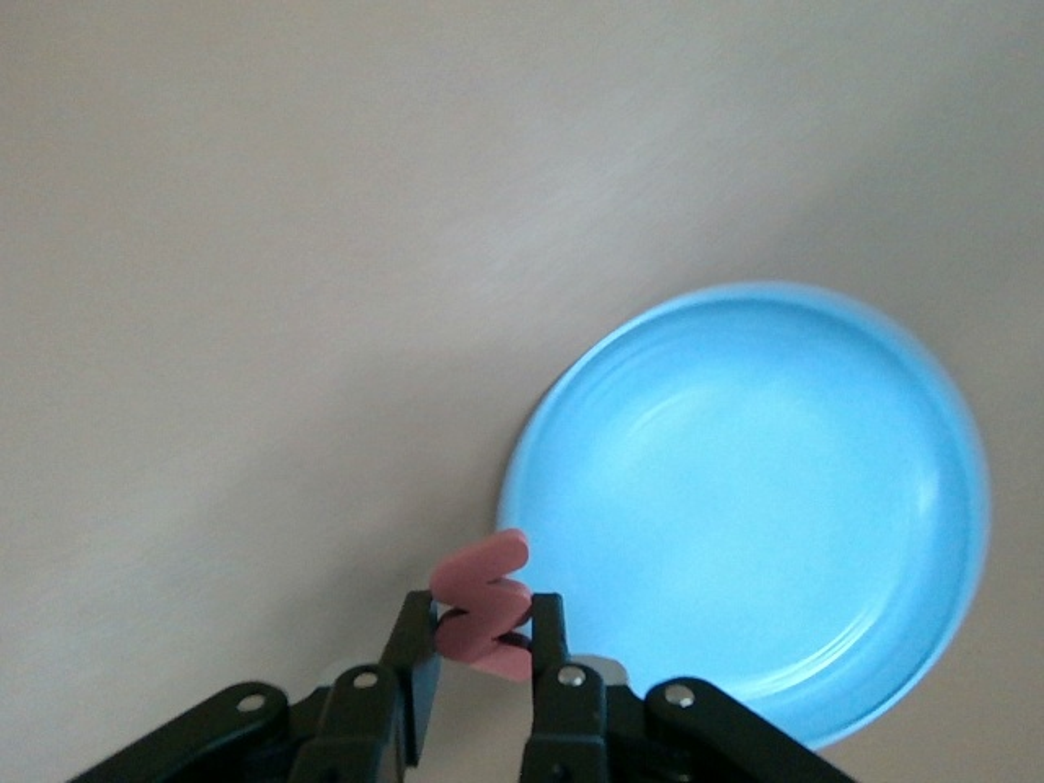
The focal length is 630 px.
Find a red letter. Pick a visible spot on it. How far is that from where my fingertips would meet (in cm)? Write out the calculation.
Where the fingertips would meet: pixel (483, 623), depth ≈ 16.4 cm
Red letter: pixel (483, 601), depth ≈ 14.9 cm
Ahead = object depth - fingertip depth = 14.9 - 16.4 = -1.5 cm
Right of the fingertips ≈ 0.1 cm
Down from the fingertips ≈ -1.1 cm
Straight-line distance = √(ahead² + right² + down²) = √((-1.5)² + 0.1² + (-1.1)²) = 1.9 cm
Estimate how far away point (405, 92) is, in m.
0.263
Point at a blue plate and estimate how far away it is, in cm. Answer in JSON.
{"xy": [785, 472], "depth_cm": 27.5}
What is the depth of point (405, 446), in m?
0.274
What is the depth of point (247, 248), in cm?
26.6
